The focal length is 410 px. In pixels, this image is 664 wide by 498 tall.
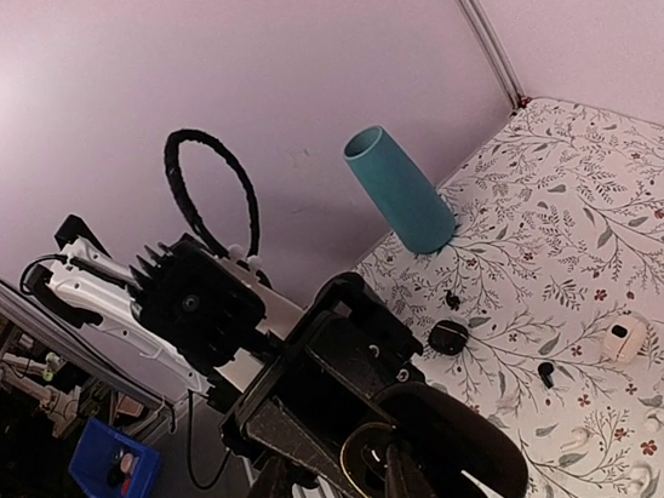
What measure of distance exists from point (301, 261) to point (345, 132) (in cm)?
25.8

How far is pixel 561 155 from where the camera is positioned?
0.611 meters

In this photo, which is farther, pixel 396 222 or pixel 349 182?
pixel 349 182

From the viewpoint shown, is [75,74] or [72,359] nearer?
[75,74]

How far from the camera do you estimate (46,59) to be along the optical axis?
493 millimetres

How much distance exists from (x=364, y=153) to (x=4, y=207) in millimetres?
604

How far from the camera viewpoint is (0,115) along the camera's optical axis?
1.619 ft

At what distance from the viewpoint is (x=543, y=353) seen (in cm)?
43.5

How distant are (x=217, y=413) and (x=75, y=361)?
300 mm

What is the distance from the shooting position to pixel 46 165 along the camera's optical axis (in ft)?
1.829

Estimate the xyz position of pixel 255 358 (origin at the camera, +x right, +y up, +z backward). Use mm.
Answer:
(-37, -53, -193)

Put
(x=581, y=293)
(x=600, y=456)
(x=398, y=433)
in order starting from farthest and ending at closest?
(x=581, y=293) > (x=600, y=456) > (x=398, y=433)

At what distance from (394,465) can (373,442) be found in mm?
34

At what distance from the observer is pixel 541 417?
1.270ft

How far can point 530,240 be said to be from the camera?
1.813ft

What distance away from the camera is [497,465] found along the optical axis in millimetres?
93

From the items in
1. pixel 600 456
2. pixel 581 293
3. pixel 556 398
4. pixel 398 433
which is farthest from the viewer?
pixel 581 293

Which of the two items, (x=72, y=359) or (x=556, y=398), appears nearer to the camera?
(x=556, y=398)

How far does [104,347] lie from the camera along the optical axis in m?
0.719

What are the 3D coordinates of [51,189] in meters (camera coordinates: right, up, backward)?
(-0.466, 0.102, -0.574)

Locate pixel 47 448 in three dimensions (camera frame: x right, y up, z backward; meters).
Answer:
(-2.624, -1.817, -2.865)

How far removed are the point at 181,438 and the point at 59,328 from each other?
32.6 centimetres

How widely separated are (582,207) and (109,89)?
0.738 meters
